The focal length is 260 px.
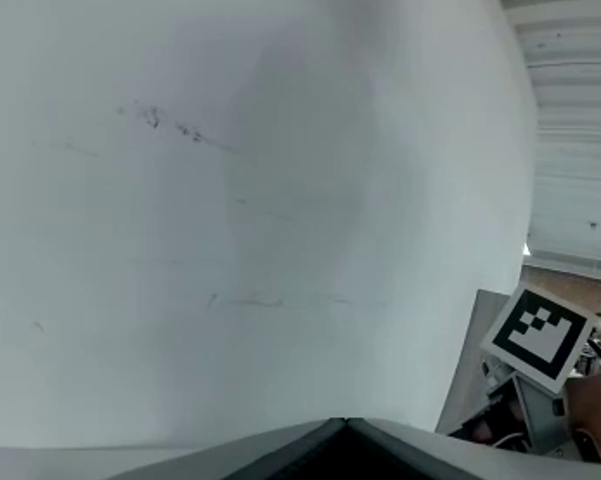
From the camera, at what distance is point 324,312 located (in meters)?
0.352

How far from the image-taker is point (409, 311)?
494 millimetres

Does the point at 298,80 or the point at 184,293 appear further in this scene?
the point at 298,80

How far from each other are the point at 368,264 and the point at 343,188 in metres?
0.126

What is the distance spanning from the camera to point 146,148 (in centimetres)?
21.9

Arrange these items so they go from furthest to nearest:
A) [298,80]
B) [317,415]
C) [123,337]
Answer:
1. [317,415]
2. [298,80]
3. [123,337]

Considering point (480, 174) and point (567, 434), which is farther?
point (480, 174)

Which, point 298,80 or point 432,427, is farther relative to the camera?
point 432,427

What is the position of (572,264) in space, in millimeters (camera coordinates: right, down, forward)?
(5298, 212, 3546)

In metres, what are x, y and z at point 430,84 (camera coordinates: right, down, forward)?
(0.252, -0.333, 0.476)

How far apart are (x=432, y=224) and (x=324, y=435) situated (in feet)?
1.735

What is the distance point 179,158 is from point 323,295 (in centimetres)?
23.5

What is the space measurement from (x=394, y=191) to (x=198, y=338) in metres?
0.365

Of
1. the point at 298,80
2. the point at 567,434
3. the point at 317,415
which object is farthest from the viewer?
the point at 317,415

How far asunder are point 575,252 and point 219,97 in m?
6.052

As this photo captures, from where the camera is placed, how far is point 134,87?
8.14 inches

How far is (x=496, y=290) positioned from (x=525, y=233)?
0.740 m

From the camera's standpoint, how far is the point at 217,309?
263mm

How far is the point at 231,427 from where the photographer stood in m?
0.268

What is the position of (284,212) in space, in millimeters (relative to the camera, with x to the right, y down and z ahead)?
(-18, -32, 307)

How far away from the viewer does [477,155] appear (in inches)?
25.84

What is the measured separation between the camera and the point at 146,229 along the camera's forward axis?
0.223 m

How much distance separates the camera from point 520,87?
106.6 centimetres
